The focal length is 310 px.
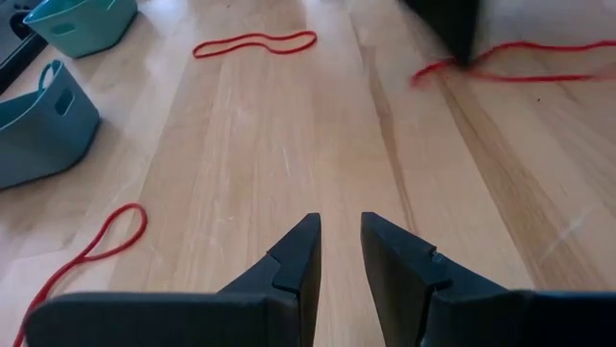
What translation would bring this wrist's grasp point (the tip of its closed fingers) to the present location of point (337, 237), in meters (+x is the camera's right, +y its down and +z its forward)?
(0.005, 0.015, 0.066)

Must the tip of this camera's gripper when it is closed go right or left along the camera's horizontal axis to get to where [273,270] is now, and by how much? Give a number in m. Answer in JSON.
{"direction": "left", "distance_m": 0.018}

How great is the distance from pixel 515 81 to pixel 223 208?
217 millimetres

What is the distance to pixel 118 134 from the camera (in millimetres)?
296

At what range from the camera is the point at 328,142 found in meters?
0.222

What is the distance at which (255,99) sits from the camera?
0.275 meters

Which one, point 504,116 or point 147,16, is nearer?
point 504,116

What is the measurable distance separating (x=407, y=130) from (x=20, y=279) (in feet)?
0.941

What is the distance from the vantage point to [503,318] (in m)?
0.038

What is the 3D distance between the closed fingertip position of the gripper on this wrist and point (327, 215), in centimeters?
7.7

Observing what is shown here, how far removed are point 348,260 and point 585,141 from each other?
14.9 centimetres

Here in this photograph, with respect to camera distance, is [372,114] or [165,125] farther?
[165,125]

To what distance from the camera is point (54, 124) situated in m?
0.256

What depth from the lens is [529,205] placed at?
16.0cm

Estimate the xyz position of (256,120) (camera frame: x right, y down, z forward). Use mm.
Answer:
(-44, -46, 256)

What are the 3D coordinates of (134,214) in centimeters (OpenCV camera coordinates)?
(-12.9, 2.7, 22.6)

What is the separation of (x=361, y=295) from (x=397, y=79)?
168 millimetres

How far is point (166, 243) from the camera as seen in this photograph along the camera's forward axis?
0.666 ft

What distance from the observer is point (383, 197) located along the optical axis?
18.4 cm

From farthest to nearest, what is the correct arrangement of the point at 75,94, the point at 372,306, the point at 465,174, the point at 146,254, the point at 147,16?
the point at 147,16 > the point at 75,94 > the point at 146,254 > the point at 465,174 > the point at 372,306

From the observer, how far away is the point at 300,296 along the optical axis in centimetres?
6.1

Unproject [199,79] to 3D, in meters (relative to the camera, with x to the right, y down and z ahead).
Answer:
(-0.114, -0.100, 0.320)

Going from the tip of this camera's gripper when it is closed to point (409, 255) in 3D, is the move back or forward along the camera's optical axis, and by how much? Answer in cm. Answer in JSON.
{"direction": "back", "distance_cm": 3.8}

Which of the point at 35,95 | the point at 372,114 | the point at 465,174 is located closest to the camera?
the point at 465,174

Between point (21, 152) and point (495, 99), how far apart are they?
1.182ft

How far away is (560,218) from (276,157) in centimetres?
16.8

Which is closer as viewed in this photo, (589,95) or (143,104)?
(589,95)
